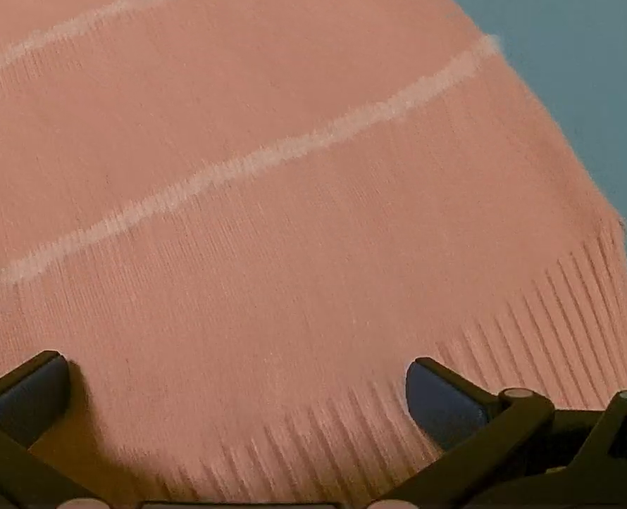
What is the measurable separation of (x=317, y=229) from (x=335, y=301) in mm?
23

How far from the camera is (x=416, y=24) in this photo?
19.4cm

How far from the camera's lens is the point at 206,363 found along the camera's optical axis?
0.144 meters

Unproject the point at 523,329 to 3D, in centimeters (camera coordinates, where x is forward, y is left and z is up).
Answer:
(16.0, -6.9, -2.4)

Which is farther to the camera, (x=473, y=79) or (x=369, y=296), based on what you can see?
(x=473, y=79)

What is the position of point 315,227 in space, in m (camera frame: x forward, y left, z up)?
(0.162, -0.001, 0.008)

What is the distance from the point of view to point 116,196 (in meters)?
0.156

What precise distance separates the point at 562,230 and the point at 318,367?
9.8 centimetres

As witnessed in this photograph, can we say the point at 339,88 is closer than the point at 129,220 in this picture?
No

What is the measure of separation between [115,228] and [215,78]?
65mm

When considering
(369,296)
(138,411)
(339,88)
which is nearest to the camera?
(138,411)

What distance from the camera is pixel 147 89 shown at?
6.72 inches

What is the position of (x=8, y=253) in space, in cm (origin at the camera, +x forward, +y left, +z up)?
(14.4, 9.4, 0.0)

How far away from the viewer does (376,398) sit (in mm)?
148

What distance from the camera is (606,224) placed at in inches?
6.80

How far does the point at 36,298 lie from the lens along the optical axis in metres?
0.141

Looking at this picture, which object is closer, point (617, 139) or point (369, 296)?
point (369, 296)

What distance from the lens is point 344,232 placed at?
163mm

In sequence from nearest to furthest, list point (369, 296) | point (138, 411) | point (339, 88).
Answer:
point (138, 411), point (369, 296), point (339, 88)

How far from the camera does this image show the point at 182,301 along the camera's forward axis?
149 millimetres

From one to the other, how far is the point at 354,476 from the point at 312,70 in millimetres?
137

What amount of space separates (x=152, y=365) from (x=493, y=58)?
16.9 centimetres
